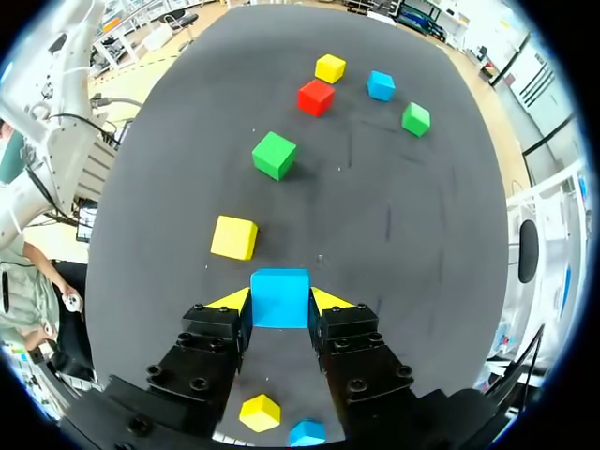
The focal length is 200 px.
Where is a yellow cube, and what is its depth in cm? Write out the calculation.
Pixel: (234, 239)
Edge pixels: (230, 257), (238, 219)
Apparent size = sqrt((238 - 230)^2 + (257 - 219)^2) = 39 px
Real size ≈ 3.1 cm
Depth = focal length * real size / apparent size = 200 * 3.1 / 39 = 15.9 cm
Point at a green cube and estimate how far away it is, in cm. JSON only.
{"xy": [415, 117], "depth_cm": 18.3}
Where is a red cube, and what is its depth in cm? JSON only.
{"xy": [315, 97], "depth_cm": 18.5}
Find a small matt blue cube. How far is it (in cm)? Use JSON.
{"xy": [380, 83], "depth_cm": 19.3}
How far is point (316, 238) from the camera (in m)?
0.18
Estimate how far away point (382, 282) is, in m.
0.17
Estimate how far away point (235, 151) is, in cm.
20.2
